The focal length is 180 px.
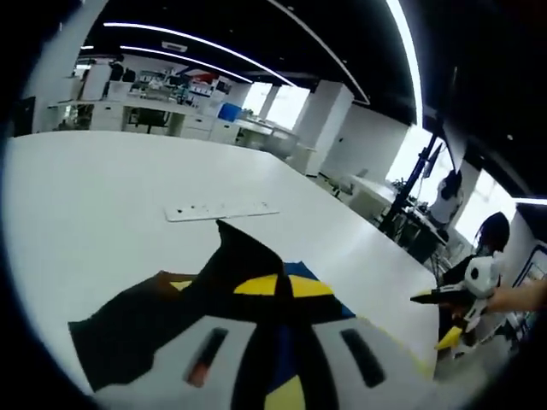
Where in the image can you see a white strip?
(220, 209)

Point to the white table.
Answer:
(102, 205)

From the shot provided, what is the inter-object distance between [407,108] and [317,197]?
14.518 feet

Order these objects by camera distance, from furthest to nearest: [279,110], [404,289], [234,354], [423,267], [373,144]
[279,110] > [373,144] > [423,267] > [404,289] > [234,354]

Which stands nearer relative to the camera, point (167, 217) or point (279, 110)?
point (167, 217)

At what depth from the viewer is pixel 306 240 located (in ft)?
1.360

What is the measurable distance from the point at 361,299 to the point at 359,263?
0.127 m

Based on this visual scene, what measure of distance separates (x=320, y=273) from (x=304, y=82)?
5.752 meters

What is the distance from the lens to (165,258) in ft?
0.692

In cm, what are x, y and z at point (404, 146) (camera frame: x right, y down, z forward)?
(314.1, -143.0, 368.9)

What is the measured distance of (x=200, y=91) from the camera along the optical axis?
4.906m

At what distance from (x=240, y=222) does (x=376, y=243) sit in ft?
1.574

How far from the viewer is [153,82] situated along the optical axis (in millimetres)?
3483

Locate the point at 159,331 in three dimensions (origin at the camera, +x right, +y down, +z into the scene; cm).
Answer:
(-12.6, 13.4, 11.8)

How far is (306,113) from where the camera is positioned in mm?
4190

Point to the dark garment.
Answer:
(171, 316)

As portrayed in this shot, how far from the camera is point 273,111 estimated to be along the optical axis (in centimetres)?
562.9

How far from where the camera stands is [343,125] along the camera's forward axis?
4.662 meters

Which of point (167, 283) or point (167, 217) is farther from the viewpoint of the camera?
point (167, 217)

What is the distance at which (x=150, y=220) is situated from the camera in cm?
25.4
